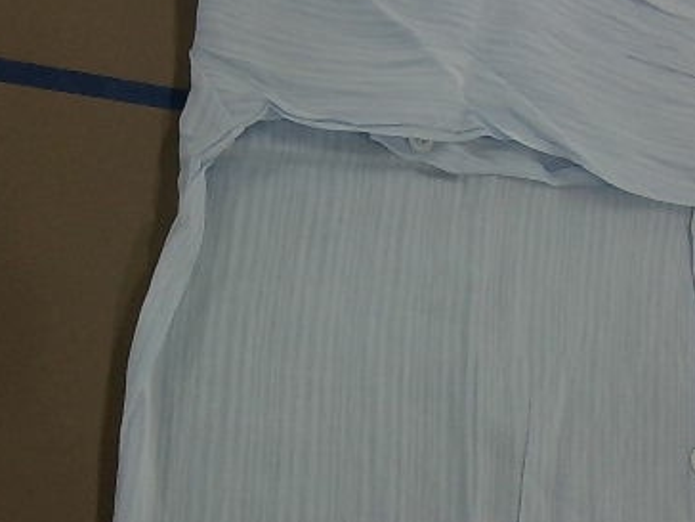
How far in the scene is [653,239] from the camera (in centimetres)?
42.5

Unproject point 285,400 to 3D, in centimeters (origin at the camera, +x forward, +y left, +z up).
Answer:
(35.3, 2.5, -5.6)

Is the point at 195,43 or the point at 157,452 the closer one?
the point at 157,452

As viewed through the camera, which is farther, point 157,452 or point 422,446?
point 422,446

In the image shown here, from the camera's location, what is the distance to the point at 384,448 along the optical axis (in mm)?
360

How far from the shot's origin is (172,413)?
1.111 ft

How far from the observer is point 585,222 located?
416mm

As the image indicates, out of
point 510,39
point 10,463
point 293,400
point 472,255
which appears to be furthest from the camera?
point 510,39

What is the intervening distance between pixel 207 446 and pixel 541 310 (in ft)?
0.522

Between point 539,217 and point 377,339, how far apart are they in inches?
3.93

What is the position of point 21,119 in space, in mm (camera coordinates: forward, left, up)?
(351, 129, 56)

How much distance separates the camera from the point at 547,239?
0.407m

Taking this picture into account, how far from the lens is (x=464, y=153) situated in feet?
1.323

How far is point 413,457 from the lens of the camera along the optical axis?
362mm

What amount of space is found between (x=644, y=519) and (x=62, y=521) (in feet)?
0.797

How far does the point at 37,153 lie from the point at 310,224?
0.112 metres

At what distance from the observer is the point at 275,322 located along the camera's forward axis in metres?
0.360

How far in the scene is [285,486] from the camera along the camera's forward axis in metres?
0.344

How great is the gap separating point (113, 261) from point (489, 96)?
184 mm

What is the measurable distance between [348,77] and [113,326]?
0.484 ft

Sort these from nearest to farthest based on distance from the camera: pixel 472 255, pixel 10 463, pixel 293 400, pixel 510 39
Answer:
pixel 10 463 < pixel 293 400 < pixel 472 255 < pixel 510 39

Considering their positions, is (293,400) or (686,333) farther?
(686,333)

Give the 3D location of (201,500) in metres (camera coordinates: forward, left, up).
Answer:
(0.334, 0.055, -0.090)
